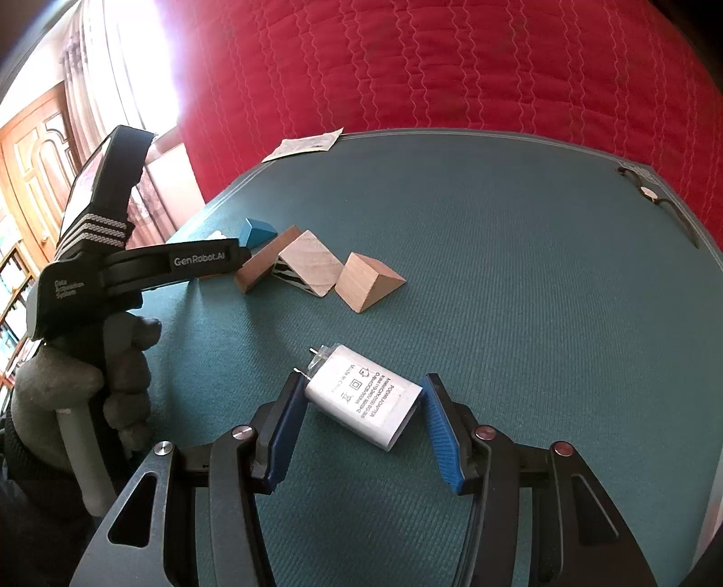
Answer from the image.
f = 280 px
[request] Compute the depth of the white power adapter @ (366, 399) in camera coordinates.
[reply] 105 mm
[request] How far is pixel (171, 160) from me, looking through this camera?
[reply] 1157 mm
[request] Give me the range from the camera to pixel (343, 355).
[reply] 118 mm
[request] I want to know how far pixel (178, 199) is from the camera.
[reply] 1363 mm
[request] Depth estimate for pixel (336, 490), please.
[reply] 101 mm
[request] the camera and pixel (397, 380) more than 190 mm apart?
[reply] no
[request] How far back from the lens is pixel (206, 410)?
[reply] 139 mm
